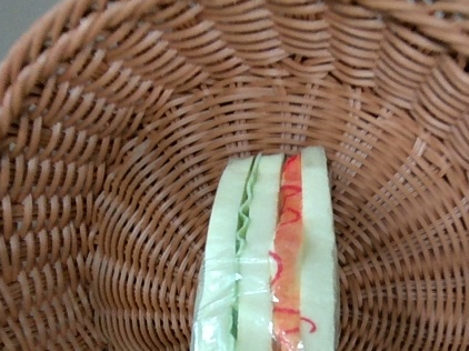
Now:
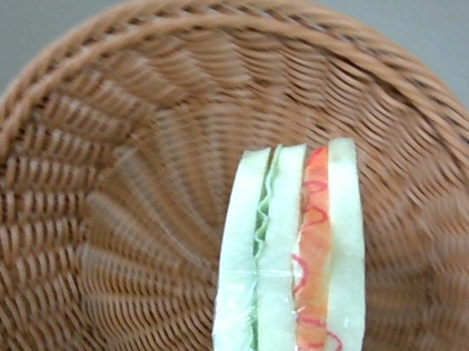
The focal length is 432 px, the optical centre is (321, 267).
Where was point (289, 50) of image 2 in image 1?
[338, 17]
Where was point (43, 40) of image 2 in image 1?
[37, 13]
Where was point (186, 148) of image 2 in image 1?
[207, 140]
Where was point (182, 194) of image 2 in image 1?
[205, 194]
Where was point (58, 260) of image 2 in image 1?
[66, 271]
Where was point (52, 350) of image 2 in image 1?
out of view
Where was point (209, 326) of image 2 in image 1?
hidden
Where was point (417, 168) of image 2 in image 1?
out of view
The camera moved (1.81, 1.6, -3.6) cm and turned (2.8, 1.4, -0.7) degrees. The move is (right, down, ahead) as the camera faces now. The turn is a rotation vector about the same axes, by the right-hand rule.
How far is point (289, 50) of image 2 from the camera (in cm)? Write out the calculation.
In image 1: (338, 17)
Lens distortion: small
Corrected for the turn = (338, 17) rotated by (-2.8, -1.4, 0.7) degrees = (330, 45)
Shift in x = 330 − 289 = 41 px
Pixels from centre = 330 − 321 = 9 px
Depth = (focal length × move right − pixels from centre × move ahead) / shift = (432 × 1.81 − 9 × (-3.6)) / 41 = (781.92 − (-32.4)) / 41 = 814.32 / 41 = 19.9 cm
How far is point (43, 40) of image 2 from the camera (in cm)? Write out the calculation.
In image 1: (37, 13)
Lens distortion: small
Corrected for the turn = (37, 13) rotated by (-2.8, -1.4, 0.7) degrees = (33, 33)
Shift in x = 33 − 43 = -10 px
Pixels from centre = 33 − 321 = -288 px
Depth = (focal length × move right − pixels from centre × move ahead) / shift = (432 × 1.81 − (-288) × (-3.6)) / (-10) = (781.92 − 1036.8) / (-10) = -254.88 / (-10) = 25.5 cm
